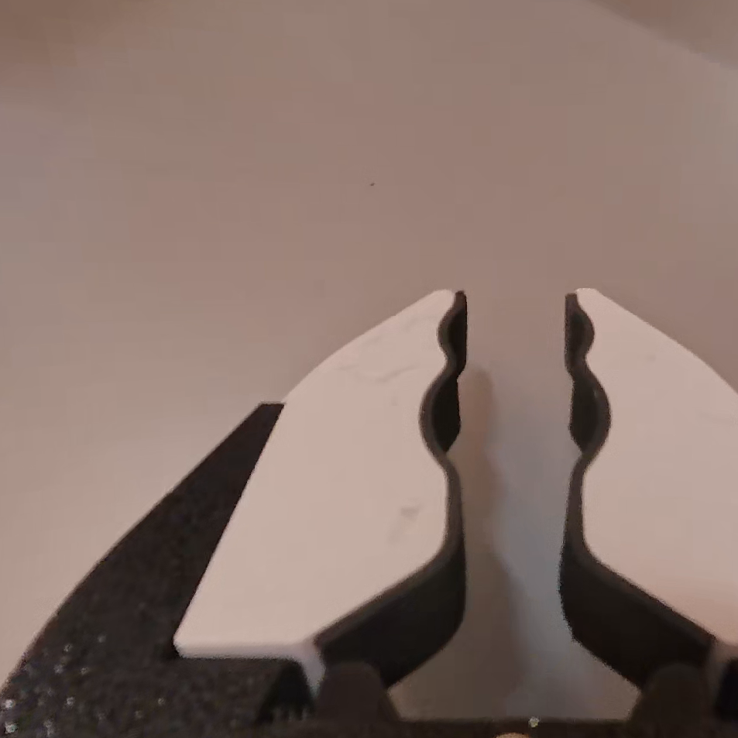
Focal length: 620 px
How far from the camera would you say the spot at x=21, y=549 is? Measure in cm. Digits only.
16.1
Estimate the distance from the camera to the spot at x=513, y=363. Measure in cm. Digits only.
17.3
Please determine whether the spot at x=643, y=189 is closer to the camera than the spot at x=582, y=293. (Y/N)
N
How far off is the spot at x=415, y=607 from whoever took this picture? Measure in cm. Digits only.
7.0
is the spot at x=241, y=86 nearer to camera compared to the spot at x=135, y=728
(Y/N)
N
